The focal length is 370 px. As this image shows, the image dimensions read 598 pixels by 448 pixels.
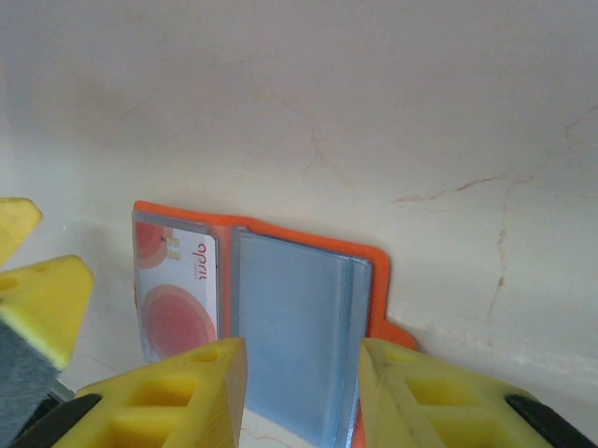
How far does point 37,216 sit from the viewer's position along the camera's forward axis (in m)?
0.217

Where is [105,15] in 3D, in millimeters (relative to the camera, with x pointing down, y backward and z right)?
(-120, -209, -111)

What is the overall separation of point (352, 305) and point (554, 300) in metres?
0.068

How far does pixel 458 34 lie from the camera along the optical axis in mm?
115

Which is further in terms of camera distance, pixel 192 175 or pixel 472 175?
pixel 192 175

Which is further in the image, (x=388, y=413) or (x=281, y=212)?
(x=281, y=212)

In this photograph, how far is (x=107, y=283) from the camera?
0.265m

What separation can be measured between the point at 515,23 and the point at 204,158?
0.139 metres

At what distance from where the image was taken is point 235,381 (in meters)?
0.082

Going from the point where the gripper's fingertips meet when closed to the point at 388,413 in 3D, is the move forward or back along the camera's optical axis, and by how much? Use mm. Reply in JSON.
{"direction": "back", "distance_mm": 28}

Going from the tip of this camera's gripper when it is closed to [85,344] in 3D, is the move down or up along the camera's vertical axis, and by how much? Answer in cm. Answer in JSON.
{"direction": "down", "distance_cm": 6.8}

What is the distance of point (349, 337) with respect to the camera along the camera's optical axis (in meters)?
0.150

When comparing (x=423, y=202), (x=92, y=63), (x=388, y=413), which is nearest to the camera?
(x=388, y=413)

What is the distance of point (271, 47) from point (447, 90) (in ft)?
0.245

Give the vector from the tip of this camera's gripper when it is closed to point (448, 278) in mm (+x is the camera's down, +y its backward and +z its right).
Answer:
(-14, -37, 53)

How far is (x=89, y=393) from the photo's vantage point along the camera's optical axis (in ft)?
0.212

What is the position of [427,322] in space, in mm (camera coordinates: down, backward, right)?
(37, -139, 49)

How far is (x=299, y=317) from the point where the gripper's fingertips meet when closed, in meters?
0.067

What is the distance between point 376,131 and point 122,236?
7.25 inches

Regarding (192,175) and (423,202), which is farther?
(192,175)

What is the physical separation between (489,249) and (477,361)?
42mm

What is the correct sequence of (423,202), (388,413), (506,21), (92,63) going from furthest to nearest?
(92,63)
(423,202)
(506,21)
(388,413)

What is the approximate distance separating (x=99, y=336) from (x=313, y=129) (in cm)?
24.9

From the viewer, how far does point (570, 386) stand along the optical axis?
0.117 meters

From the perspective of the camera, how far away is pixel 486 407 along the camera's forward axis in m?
0.060

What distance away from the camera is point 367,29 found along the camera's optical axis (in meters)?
0.130

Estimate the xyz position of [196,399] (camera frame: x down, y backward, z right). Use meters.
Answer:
(0.031, -0.063, -0.017)
